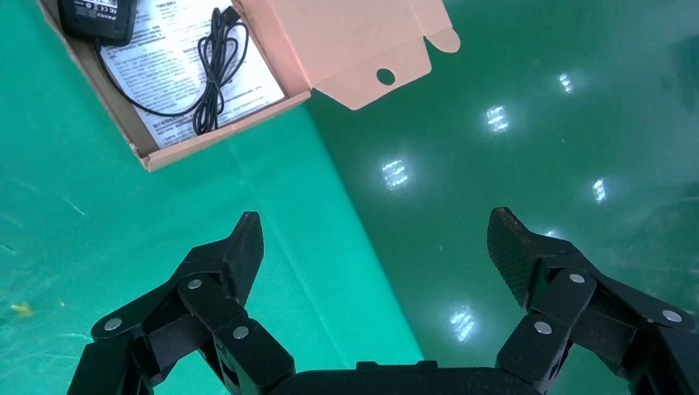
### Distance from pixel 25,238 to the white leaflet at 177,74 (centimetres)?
20.2

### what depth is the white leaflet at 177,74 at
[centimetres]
37.2

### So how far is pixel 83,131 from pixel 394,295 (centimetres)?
39.6

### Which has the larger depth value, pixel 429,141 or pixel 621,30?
pixel 621,30

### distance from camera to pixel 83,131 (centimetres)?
33.0

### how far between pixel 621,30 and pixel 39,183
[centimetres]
114.9

